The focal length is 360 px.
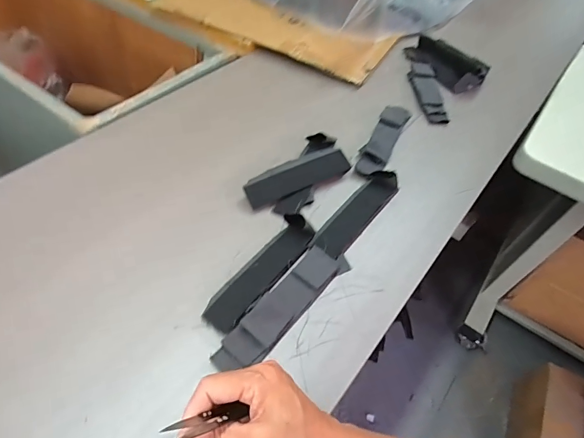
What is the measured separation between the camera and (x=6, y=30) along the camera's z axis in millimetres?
1324

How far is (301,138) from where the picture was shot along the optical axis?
2.111 ft

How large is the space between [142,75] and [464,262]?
1.276 meters

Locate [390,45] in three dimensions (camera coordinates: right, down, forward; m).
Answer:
(0.241, -0.426, 0.878)

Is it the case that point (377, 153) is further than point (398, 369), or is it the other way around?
point (398, 369)

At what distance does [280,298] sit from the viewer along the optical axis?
1.471ft

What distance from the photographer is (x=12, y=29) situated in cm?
134.1

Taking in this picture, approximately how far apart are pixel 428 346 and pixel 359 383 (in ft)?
0.828

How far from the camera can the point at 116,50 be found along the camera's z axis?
44.90 inches

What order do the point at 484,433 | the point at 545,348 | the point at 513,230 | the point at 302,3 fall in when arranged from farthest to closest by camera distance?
the point at 513,230, the point at 545,348, the point at 484,433, the point at 302,3

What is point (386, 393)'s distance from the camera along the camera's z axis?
108.3 centimetres

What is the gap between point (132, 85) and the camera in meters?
1.214

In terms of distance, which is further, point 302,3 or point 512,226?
point 512,226

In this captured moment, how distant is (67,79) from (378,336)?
154.1 cm

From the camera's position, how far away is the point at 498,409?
105.6 centimetres

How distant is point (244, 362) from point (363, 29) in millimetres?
790

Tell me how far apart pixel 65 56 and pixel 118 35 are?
40.4cm

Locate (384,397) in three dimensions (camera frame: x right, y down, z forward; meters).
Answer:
(0.278, 0.538, 1.080)

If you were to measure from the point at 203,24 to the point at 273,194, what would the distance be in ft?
1.808

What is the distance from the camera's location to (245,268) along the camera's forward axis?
18.64 inches

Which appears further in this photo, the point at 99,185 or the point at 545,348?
the point at 545,348

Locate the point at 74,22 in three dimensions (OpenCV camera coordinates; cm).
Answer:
(-67.7, -61.2, 111.5)

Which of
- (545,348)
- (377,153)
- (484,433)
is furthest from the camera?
(545,348)
